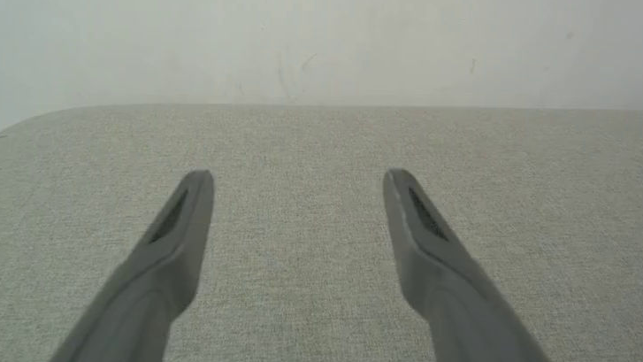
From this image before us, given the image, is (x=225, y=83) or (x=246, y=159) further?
(x=225, y=83)

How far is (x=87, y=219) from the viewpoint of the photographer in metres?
0.303

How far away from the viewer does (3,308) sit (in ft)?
0.818

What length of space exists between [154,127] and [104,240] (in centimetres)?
14.5

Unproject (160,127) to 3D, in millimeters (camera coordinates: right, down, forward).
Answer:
(-150, -49, 399)

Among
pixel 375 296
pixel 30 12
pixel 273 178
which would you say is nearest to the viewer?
pixel 375 296

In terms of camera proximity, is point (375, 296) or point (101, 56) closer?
point (375, 296)

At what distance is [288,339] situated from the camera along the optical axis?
0.226 m

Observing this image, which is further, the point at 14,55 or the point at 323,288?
the point at 14,55

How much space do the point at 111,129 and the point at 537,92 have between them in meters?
0.559

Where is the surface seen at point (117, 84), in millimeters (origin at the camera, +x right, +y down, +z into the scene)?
(-280, -131, 576)

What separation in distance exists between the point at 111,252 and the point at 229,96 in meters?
0.350

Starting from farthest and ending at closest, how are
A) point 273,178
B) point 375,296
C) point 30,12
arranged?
point 30,12, point 273,178, point 375,296

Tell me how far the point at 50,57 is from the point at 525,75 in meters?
0.650

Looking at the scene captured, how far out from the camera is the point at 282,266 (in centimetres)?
26.0

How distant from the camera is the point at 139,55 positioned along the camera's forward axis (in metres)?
0.552

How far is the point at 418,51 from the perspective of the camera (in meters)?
0.569

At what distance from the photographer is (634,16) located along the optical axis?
55.9 cm

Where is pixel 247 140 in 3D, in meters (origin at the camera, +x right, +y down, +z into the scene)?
(-0.064, -0.035, 0.371)

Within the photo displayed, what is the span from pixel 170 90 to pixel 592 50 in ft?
1.928

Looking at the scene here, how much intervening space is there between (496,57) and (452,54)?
63 millimetres

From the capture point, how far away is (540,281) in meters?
0.250

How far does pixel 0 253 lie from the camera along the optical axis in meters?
0.281
